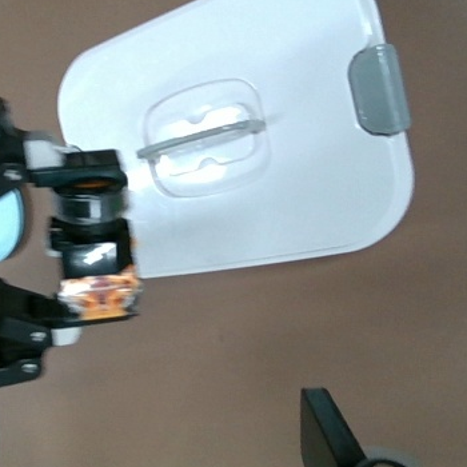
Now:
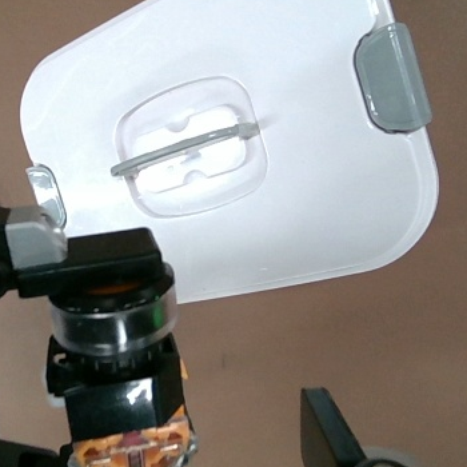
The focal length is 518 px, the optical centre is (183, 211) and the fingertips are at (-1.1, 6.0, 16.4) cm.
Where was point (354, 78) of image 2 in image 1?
[347, 87]
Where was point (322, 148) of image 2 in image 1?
[317, 145]
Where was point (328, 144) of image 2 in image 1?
[323, 142]
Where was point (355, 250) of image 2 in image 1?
[337, 234]
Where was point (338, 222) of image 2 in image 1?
[325, 208]
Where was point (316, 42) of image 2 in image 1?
[318, 55]
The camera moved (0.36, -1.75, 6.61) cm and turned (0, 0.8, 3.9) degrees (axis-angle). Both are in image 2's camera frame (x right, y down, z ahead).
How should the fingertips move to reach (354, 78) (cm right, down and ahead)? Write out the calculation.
Same point in image 1: (347, 87)
Lens distortion: small
Corrected for the turn = (347, 87) rotated by (0, -0.8, -3.9) degrees = (330, 77)
Disparity in x = 330 - 354 = -24 px
Pixels from centre = 330 - 183 = 147 px
Depth = (focal length × move right - pixels from centre × move ahead) / disparity = (518 × 0.36 - 147 × 6.61) / (-24) = (186.48 - 971.67) / (-24) = -785.19 / (-24) = 32.7 cm
Right of the camera = (x - centre x) × depth / focal length = (354 - 183) × 32.7 / 518 = 10.8 cm
Down from the camera = (y - centre y) × depth / focal length = (78 - 211) × 32.7 / 518 = -8.4 cm
From the fingertips = (right, down, depth) - fingertips = (10.8, -8.4, 32.7) - (-1.1, 6.0, 16.4) = (11.9, -14.4, 16.3) cm
Between the fingers? no
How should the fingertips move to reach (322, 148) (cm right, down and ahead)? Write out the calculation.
Same point in image 1: (317, 145)
Lens distortion: small
Corrected for the turn = (317, 145) rotated by (0, -0.8, -3.9) degrees = (305, 137)
Disparity in x = 305 - 322 = -17 px
Pixels from centre = 305 - 183 = 122 px
Depth = (focal length × move right - pixels from centre × move ahead) / disparity = (518 × 0.36 - 122 × 6.61) / (-17) = (186.48 - 806.42) / (-17) = -619.94 / (-17) = 36.5 cm
Right of the camera = (x - centre x) × depth / focal length = (322 - 183) × 36.5 / 518 = 9.8 cm
Down from the camera = (y - centre y) × depth / focal length = (148 - 211) × 36.5 / 518 = -4.4 cm
From the fingertips = (right, down, depth) - fingertips = (9.8, -4.4, 36.5) - (-1.1, 6.0, 16.4) = (10.9, -10.4, 20.1) cm
Between the fingers? no
